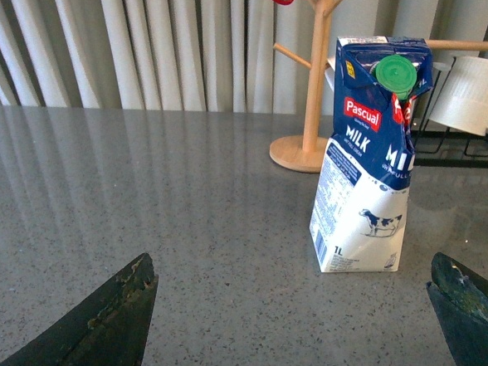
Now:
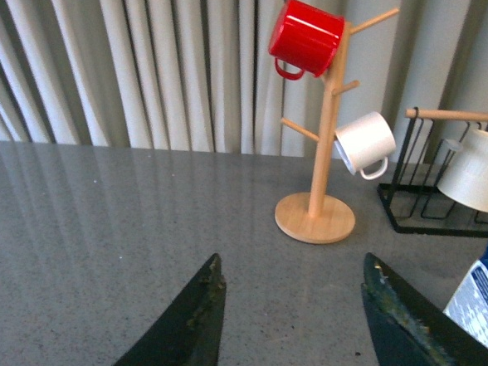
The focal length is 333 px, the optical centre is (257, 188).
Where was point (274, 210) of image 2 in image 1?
[268, 148]
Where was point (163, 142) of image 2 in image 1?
[155, 102]
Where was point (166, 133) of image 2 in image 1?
[158, 92]
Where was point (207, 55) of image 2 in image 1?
[197, 7]
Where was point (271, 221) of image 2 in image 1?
[266, 158]
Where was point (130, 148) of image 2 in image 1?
[122, 110]
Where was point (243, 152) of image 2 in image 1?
[235, 110]
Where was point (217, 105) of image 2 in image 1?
[208, 60]
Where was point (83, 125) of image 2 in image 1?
[73, 87]
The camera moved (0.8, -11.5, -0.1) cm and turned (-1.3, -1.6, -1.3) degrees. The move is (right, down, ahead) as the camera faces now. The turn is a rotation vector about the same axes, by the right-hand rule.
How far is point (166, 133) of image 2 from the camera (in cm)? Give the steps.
In image 1: (158, 92)
Lens distortion: small
Corrected for the turn = (158, 92) rotated by (1.3, 1.6, 1.3) degrees = (170, 82)
Parallax in y = 82 - 133 = -51 px
Pixels from centre = 82 - 188 = -106 px
Depth = (focal length · move down - pixels from centre · move ahead) / parallax = (333 · (-11.5) - (-106) · (-0.1)) / (-51) = (-3829.5 - 10.6) / (-51) = -3840.1 / (-51) = 75.3 cm
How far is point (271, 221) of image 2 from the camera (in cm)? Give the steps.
In image 1: (266, 158)
Lens distortion: small
Corrected for the turn = (266, 158) rotated by (1.3, 1.6, 1.3) degrees = (276, 151)
Parallax in y = 151 - 221 = -70 px
Pixels from centre = 151 - 188 = -37 px
Depth = (focal length · move down - pixels from centre · move ahead) / parallax = (333 · (-11.5) - (-37) · (-0.1)) / (-70) = (-3829.5 - 3.7) / (-70) = -3833.2 / (-70) = 54.8 cm
